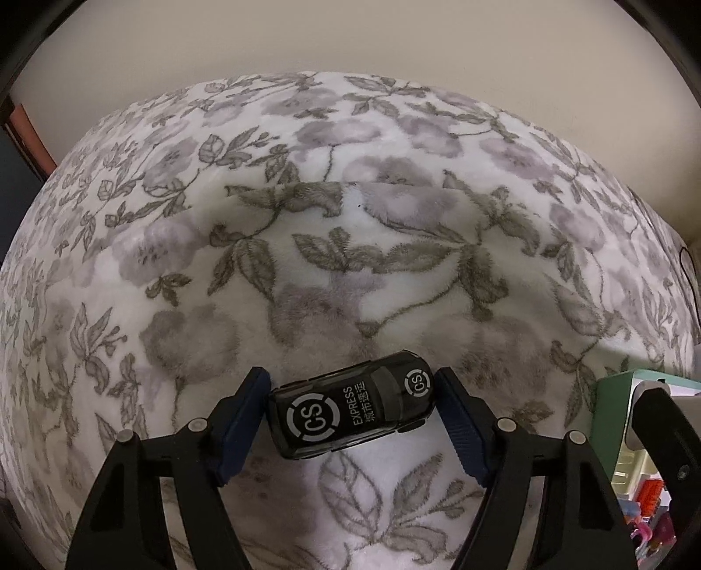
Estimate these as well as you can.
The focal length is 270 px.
What distance separates the surface at column 382, row 131 from the camera in inches?
Maybe 7.3in.
does the surface at column 473, row 237 sit closer to the lens than the surface at column 169, row 393 does
No
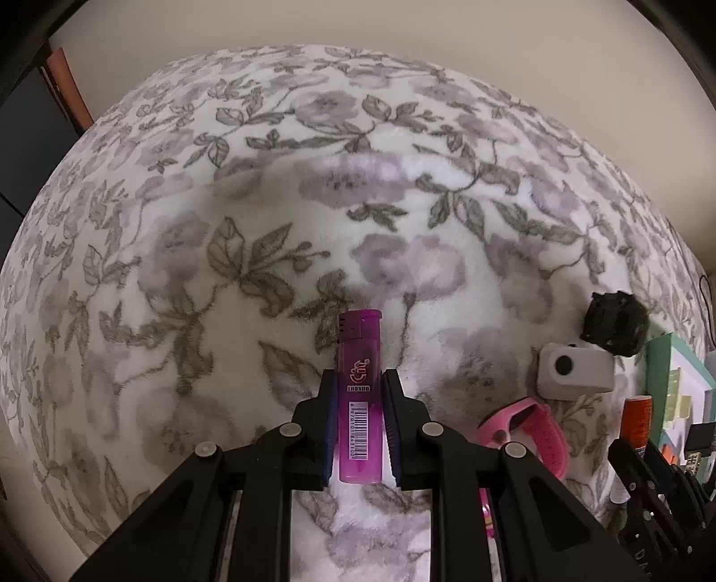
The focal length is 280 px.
What distance separates the surface at column 517, row 410 from the camera in inches?
Maybe 4.4in.
does the surface at column 423, row 395 sit closer to the lens than the surface at column 411, row 156 does
Yes
